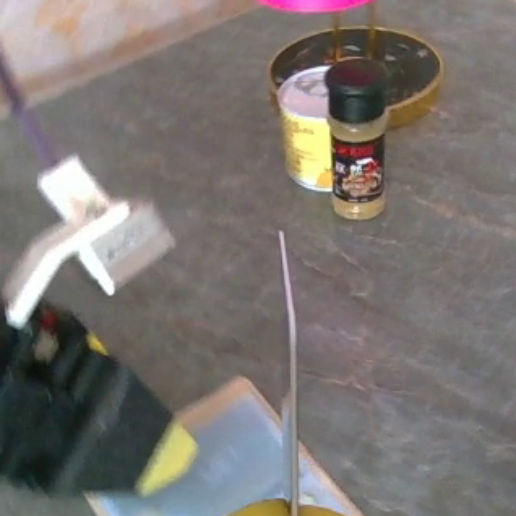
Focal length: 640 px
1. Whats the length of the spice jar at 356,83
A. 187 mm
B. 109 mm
B
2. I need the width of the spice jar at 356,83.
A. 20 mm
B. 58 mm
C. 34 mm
C
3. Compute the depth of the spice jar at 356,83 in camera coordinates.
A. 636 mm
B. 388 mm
B
